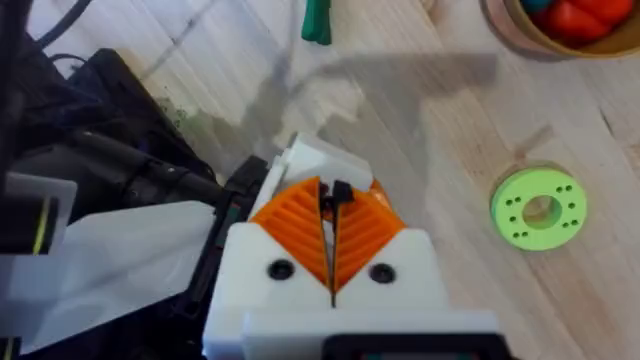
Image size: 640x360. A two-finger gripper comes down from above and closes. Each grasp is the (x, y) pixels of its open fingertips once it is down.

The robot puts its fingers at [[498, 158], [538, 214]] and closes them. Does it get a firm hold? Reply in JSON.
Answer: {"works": true}

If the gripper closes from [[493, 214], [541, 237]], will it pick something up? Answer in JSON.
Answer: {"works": false, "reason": "too_narrow"}

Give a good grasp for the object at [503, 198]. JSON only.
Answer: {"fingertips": [[496, 242], [534, 206]]}

